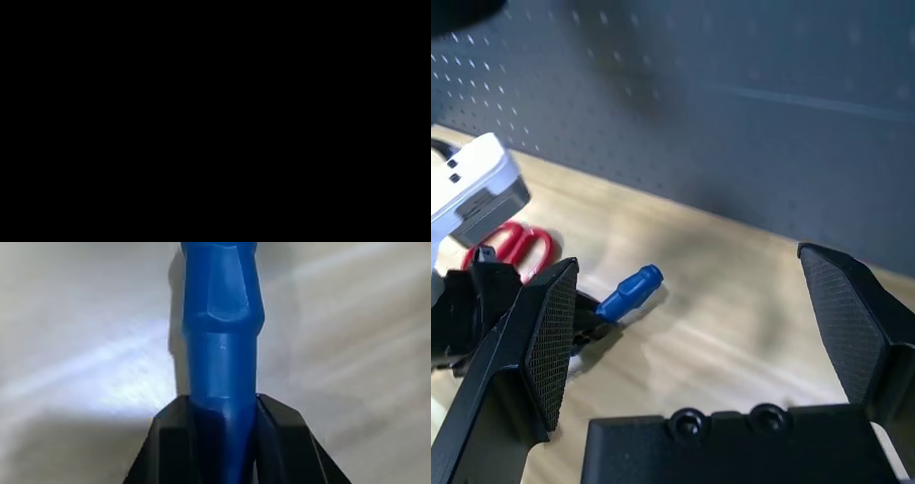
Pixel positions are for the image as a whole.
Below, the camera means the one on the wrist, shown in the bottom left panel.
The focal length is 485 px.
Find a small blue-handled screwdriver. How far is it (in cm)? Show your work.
Location: (224, 337)
Opposite edges: (188, 384), (254, 382)
Size in pixels = √((254 − 188)² + (384 − 382)²) = 66 px
True size ≈ 1.6 cm
Distance from the camera = focal length × true size ÷ size in pixels = 485 × 1.6 ÷ 66 = 11.8 cm
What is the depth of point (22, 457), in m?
0.142
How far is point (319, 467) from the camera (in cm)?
9.4
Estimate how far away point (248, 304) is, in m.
0.117
